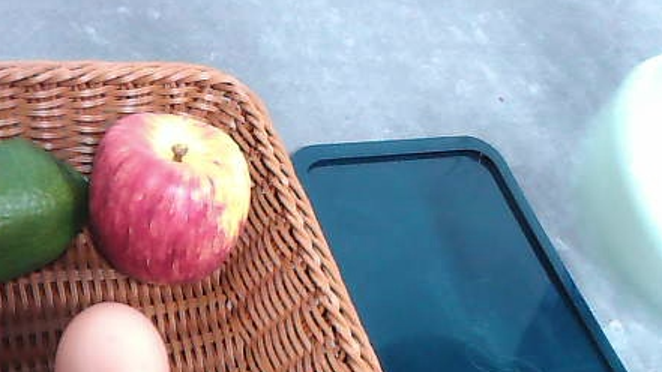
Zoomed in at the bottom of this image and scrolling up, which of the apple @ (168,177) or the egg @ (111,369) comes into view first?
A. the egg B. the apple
A
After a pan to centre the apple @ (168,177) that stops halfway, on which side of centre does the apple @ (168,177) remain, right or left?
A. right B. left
B
